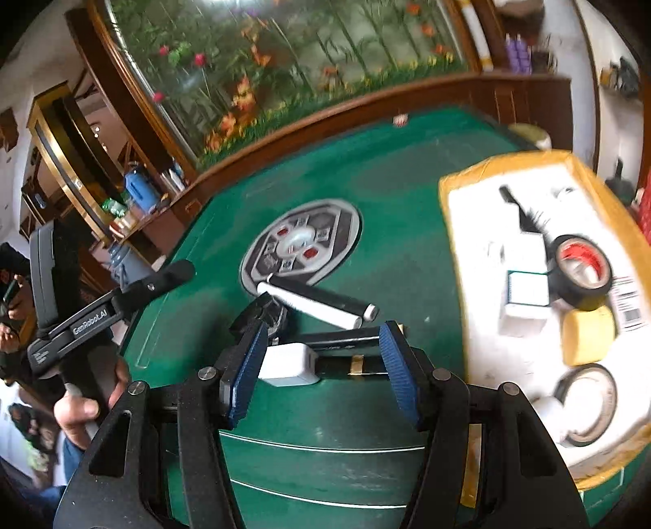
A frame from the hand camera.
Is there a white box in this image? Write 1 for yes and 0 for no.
1
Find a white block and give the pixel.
(287,362)
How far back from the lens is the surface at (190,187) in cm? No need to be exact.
About 138cm
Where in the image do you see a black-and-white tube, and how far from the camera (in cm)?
(317,303), 24cm
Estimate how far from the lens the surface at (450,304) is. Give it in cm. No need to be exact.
About 19cm
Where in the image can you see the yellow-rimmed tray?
(456,228)
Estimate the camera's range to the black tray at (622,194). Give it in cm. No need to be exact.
Not in view
